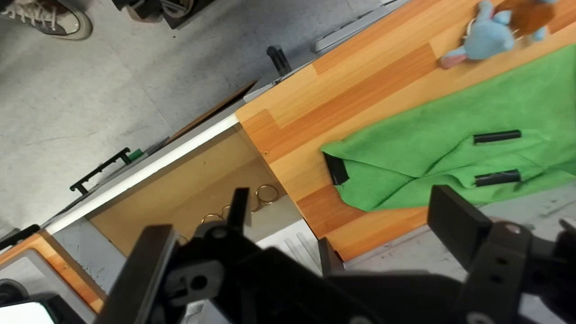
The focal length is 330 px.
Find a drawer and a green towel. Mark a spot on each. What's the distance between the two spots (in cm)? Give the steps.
Drawer: at (185, 192), depth ≈ 52.8 cm
Green towel: at (412, 152), depth ≈ 41.9 cm
Difference in the image plane ≈ 32.9 cm
Depth difference = 52.8 − 41.9 = 10.9 cm
Total distance = √(difference in the image plane² + depth difference²) = √(32.9² + 10.9²) = 34.7 cm
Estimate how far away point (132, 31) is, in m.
0.928
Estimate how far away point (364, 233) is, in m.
0.466
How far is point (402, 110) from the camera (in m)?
0.406
